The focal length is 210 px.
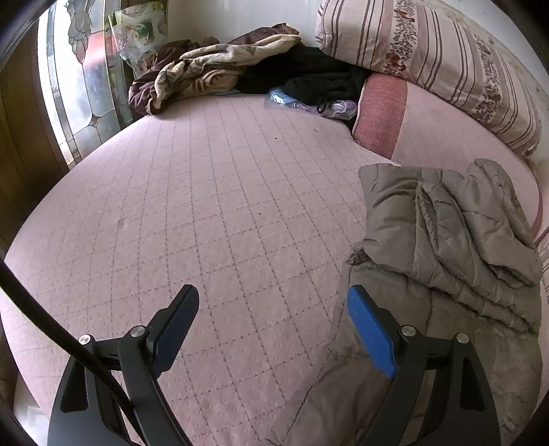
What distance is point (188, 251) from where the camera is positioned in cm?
21.4

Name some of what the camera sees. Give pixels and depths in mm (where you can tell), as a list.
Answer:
- pink quilted bed cover [192,213]: 250 mm
- striped pillow [439,58]
- stained-glass window [82,79]
- pink cushion [381,113]: 408 mm
- grey-olive puffer jacket [446,247]: 166 mm

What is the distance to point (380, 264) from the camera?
187mm

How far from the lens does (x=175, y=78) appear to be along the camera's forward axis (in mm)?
411

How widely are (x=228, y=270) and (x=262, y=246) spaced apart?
0.047 meters

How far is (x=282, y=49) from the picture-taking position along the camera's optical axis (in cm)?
43.7

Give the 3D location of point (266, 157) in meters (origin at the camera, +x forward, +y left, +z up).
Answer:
(0.341, 0.013, 0.121)

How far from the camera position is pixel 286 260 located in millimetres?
223

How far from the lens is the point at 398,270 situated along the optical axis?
17.8cm

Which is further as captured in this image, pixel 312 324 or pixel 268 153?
pixel 268 153

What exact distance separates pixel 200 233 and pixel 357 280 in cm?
17.4

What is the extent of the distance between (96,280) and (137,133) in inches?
14.51

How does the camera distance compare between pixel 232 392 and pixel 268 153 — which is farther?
pixel 268 153

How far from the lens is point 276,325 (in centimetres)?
17.7

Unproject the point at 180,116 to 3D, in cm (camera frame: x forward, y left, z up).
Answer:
(42.2, 22.5, 27.4)

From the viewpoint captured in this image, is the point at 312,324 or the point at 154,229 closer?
the point at 312,324

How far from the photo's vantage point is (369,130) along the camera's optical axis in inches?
17.63

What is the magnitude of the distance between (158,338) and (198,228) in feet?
0.598
